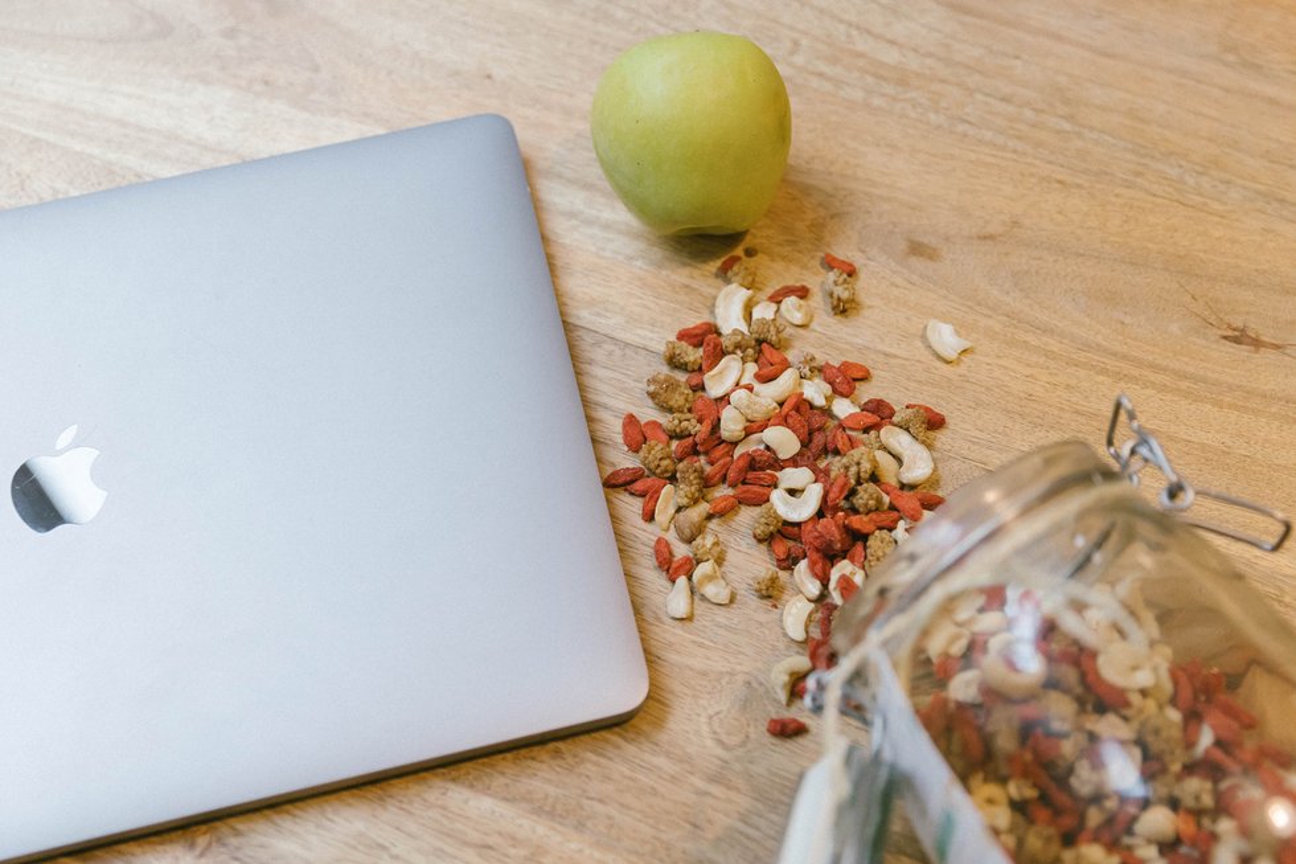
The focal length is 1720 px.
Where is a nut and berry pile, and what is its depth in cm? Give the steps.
Location: (774, 461)
Edge pixels: (742, 258), (802, 731)
Span in the image = √((802 - 742)² + (731 - 258)²) = 477 px
True span ≈ 18.2 cm
Distance = focal length · true span / span in the image = 1720 · 18.2 / 477 = 65.6 cm
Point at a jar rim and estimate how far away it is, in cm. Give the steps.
Location: (968, 528)
Edge pixels: (833, 629), (1085, 443)
Span in the image = √((1085 - 833)² + (629 - 443)²) = 313 px
True span ≈ 9.4 cm
Distance = focal length · true span / span in the image = 1720 · 9.4 / 313 = 51.7 cm
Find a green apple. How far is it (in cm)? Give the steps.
Location: (693, 131)
Edge pixels: (661, 36), (728, 232)
Span in the image = √((728 - 661)² + (232 - 36)²) = 207 px
True span ≈ 8.0 cm
Distance = focal length · true span / span in the image = 1720 · 8.0 / 207 = 66.5 cm
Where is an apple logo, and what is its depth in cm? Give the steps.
Location: (57, 487)
Edge pixels: (27, 524), (90, 447)
Span in the image = √((90 - 27)² + (524 - 447)²) = 99 px
True span ≈ 3.6 cm
Distance = focal length · true span / span in the image = 1720 · 3.6 / 99 = 62.5 cm
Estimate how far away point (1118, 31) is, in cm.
76.7
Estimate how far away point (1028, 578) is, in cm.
53.6
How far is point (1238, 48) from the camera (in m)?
0.759
